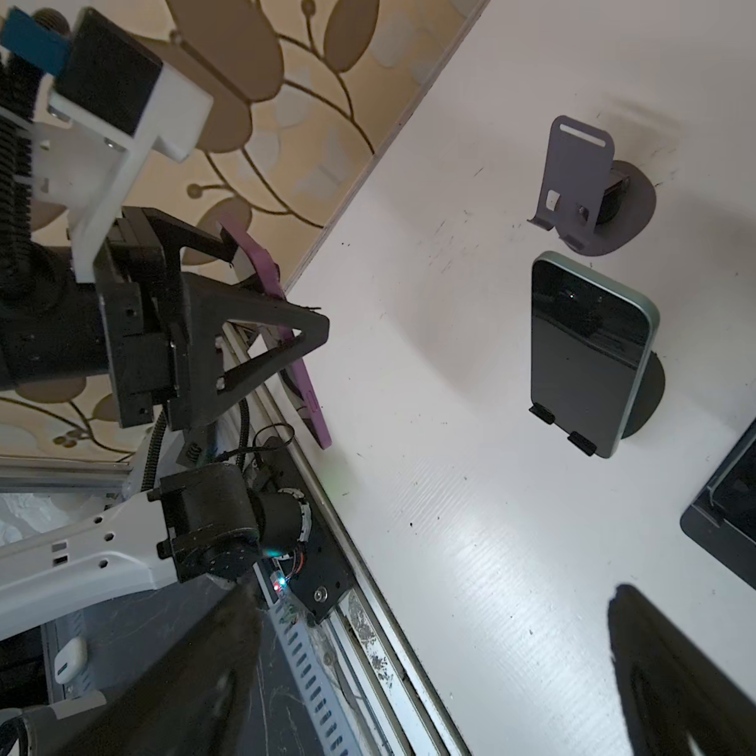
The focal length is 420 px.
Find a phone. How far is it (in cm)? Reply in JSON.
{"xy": [592, 319], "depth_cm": 22.3}
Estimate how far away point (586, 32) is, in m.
0.436
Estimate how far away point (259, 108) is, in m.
0.498
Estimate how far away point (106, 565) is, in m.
0.323
